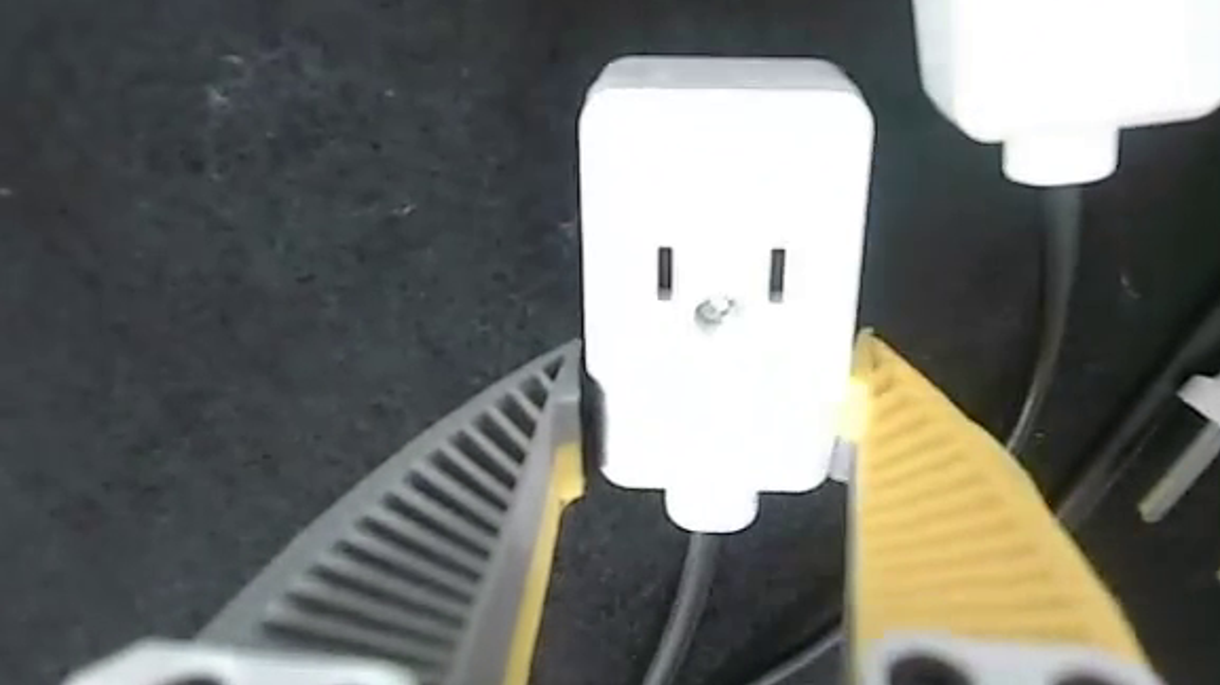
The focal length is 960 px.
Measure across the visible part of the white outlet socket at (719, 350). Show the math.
Real span ~ 5.5 cm
Edges: (715, 534), (727, 58)
Span in pixels = sqrt((727 - 715)**2 + (534 - 58)**2) = 476 px
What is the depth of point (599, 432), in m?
0.110
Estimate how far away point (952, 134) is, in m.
0.107
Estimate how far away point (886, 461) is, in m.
0.101
